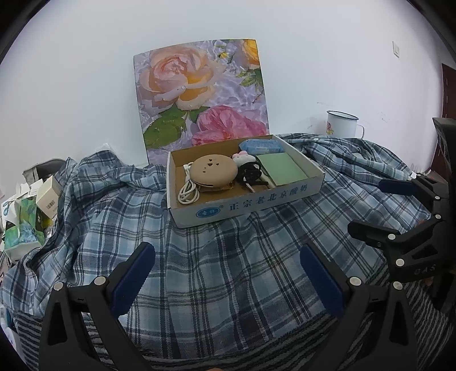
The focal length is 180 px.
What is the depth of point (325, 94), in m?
0.454
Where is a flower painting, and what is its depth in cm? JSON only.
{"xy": [200, 93], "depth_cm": 33.7}
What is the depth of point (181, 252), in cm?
19.5
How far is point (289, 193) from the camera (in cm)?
24.3
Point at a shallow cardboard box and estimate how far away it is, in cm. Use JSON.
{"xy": [214, 206], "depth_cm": 21.7}
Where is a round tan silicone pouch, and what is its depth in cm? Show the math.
Pixel: (213, 170)
Endpoints: (189, 170), (237, 170)
Size in the image = 237 − 189 = 48 px
Real size ≈ 7.7 cm
Depth = focal length × real size ÷ size in the image = 180 × 7.7 ÷ 48 = 28.9 cm
